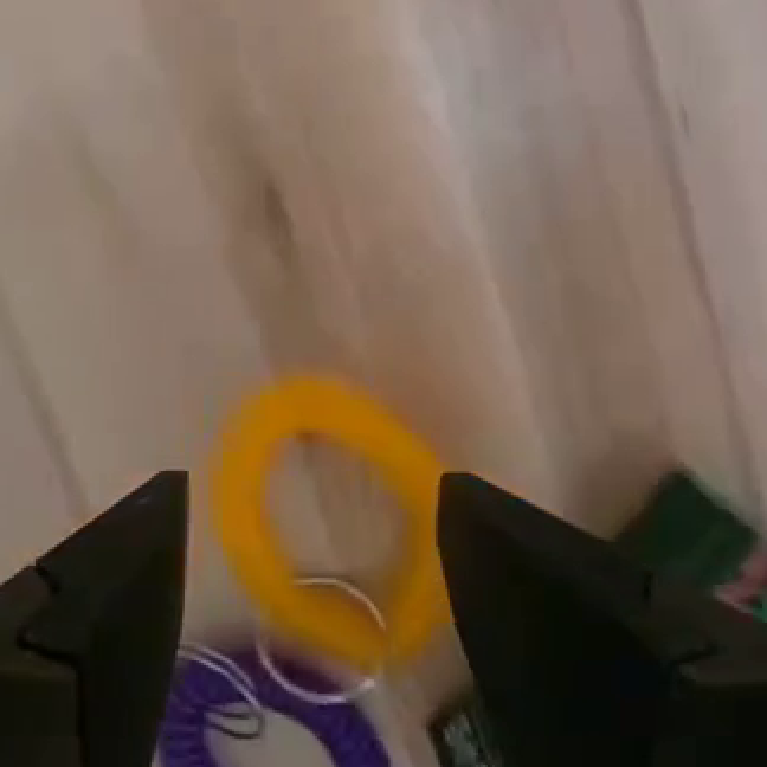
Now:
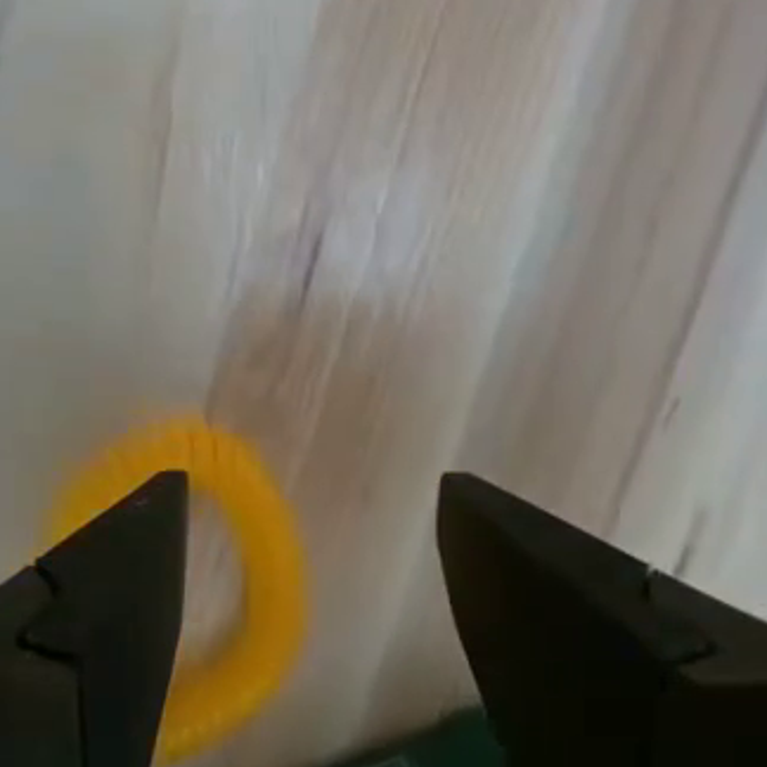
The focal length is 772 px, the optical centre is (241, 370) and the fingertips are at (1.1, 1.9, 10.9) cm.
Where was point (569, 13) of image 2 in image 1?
out of view
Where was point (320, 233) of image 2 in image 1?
[271, 184]
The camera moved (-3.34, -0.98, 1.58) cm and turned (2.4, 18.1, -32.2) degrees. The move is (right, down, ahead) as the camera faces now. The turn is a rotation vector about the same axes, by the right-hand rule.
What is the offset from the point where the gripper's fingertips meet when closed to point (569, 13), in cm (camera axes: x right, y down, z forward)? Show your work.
In image 1: out of view, so can't triangulate
Estimated depth ≈ 11.9 cm
Right of the camera = (x − centre x) × depth / focal length = (569 − 241) × 11.9 / 772 = 5.1 cm
Down from the camera = (y − centre y) × depth / focal length = (13 − 370) × 11.9 / 772 = -5.5 cm
From the fingertips = (right, down, depth) − fingertips = (5.1, -5.5, 11.9) − (1.1, 1.9, 10.9) = (4.0, -7.4, 1.0) cm
Would closing now pinch that exact spot? no
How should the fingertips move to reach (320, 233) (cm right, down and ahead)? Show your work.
In image 1: (271, 184)
Lens distortion: small
Corrected for the turn = (271, 184) rotated by (-2.4, -18.1, 32.2) degrees = (124, 191)
Parallax in x = 124 − 320 = -196 px
Pixels from centre = 124 − 241 = -117 px
Depth = (focal length × move right − pixels from centre × move ahead) / parallax = (772 × (-3.34) − (-117) × 1.58) / (-196) = (-2578.48 − (-184.86)) / (-196) = -2393.62 / (-196) = 12.2 cm
Right of the camera = (x − centre x) × depth / focal length = (320 − 241) × 12.2 / 772 = 1.2 cm
Down from the camera = (y − centre y) × depth / focal length = (233 − 370) × 12.2 / 772 = -2.2 cm
From the fingertips = (right, down, depth) − fingertips = (1.2, -2.2, 12.2) − (1.1, 1.9, 10.9) = (0.1, -4.1, 1.3) cm
Would closing now pinch that exact spot? no
